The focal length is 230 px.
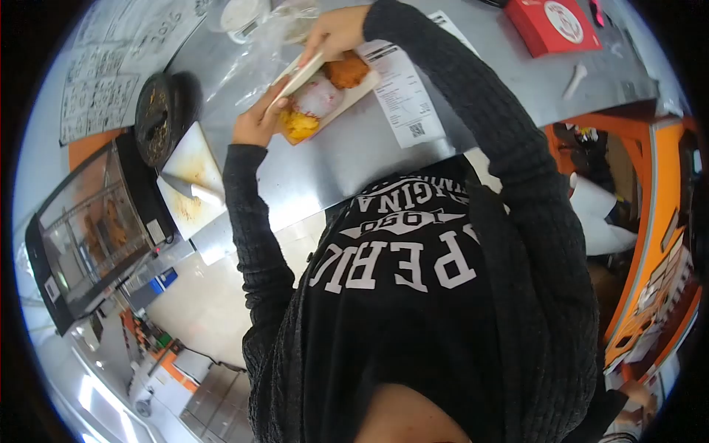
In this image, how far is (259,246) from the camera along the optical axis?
0.293 meters

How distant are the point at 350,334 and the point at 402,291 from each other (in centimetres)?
5.0

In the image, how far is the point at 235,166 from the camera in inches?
9.72

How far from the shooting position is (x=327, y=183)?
1.654ft

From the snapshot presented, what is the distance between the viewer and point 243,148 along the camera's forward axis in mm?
246

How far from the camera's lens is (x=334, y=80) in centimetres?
30.9

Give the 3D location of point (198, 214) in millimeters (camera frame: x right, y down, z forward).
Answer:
(-473, -41, 534)

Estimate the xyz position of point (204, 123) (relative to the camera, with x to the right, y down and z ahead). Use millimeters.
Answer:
(-381, -253, 411)

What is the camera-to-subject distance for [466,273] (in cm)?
16.6

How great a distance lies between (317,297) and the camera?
0.192 m

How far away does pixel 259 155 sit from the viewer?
26.6 cm

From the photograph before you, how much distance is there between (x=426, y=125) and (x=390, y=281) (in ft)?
0.914

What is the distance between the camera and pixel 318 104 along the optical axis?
0.314 m

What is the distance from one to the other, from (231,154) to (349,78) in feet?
0.683

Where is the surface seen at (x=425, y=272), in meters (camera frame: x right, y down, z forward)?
(0.053, 0.036, 0.181)
